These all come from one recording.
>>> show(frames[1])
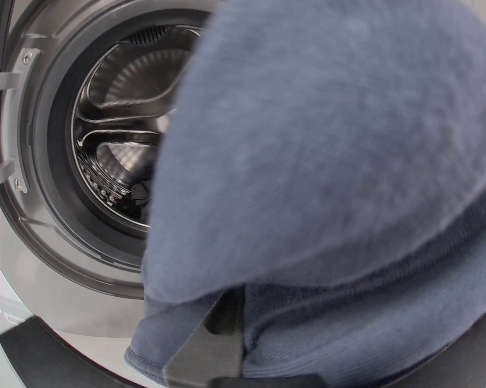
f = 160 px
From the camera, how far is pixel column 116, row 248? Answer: 17.2 cm
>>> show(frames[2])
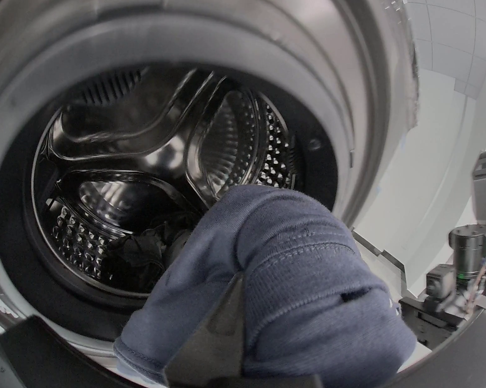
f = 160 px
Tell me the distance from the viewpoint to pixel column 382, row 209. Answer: 180.2 cm
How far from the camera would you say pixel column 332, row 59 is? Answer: 6.6 cm
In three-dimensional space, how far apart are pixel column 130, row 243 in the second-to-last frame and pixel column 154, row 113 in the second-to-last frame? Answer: 29.1 cm
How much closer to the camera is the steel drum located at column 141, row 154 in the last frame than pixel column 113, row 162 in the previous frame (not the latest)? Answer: 8.2 cm
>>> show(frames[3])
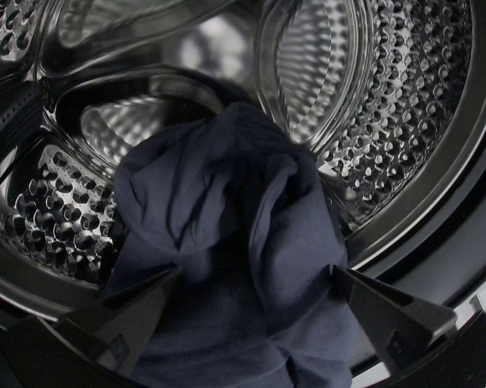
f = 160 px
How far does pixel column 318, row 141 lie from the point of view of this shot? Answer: 29.0 cm
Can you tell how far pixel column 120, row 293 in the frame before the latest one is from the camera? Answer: 17.2 cm
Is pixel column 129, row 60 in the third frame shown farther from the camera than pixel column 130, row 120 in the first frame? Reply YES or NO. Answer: NO
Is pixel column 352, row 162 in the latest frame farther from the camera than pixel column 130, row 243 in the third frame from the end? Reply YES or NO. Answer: YES
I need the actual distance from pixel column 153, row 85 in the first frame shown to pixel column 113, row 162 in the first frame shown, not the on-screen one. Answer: 22.6 cm
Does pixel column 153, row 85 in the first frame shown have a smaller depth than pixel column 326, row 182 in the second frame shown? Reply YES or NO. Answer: NO
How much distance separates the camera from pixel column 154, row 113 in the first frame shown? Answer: 32.9 cm
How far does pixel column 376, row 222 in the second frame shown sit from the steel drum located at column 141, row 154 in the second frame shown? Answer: 264.9 cm
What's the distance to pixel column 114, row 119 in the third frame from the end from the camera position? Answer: 30.1 cm
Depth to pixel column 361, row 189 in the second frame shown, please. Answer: 18.1 cm
